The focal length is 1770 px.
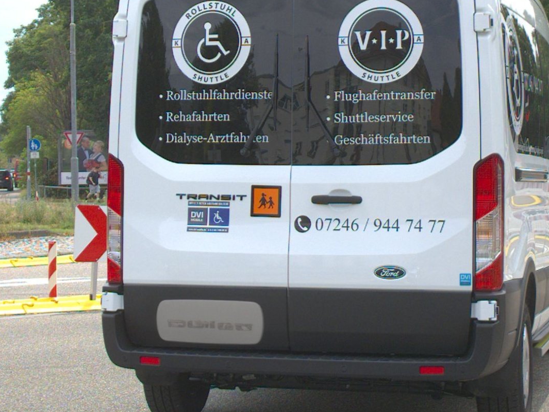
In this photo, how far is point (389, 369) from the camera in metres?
7.91

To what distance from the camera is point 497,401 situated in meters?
8.24

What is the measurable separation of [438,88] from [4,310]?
7717mm

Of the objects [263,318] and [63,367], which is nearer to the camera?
[263,318]

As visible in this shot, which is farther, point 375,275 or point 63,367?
point 63,367

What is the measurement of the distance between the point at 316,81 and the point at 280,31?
0.32 meters

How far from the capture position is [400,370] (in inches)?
316

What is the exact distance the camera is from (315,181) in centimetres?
801

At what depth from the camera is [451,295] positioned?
7.94 metres

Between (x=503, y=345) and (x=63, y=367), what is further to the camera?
(x=63, y=367)

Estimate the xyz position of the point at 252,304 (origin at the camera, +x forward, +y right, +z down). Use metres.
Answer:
(8.09, -0.10, 0.45)

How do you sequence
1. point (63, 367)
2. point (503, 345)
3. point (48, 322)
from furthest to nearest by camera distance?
point (48, 322), point (63, 367), point (503, 345)

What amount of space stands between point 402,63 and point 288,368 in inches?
58.2

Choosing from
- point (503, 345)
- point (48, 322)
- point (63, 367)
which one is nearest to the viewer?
point (503, 345)

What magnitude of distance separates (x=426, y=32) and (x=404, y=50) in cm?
13

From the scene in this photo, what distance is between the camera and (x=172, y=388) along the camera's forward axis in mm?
8792

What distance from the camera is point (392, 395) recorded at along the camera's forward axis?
9059mm

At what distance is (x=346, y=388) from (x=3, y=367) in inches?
127

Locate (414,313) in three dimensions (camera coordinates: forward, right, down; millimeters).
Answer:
(7920, 623, 476)

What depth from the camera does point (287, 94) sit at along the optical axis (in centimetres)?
809

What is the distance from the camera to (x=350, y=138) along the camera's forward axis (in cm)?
802

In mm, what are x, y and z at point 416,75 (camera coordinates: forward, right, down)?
(7935, 635, -583)

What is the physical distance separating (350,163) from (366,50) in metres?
0.52
